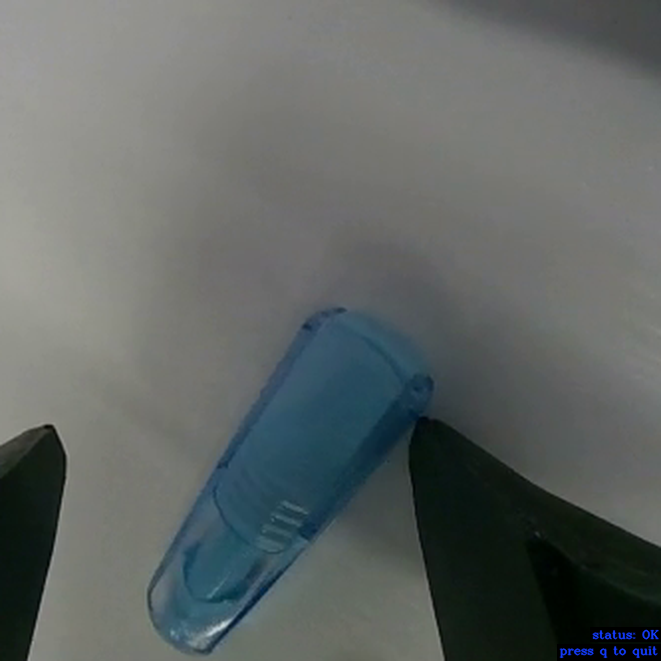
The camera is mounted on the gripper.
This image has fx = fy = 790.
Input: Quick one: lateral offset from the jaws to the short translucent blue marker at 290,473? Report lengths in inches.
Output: right by 0.4 inches
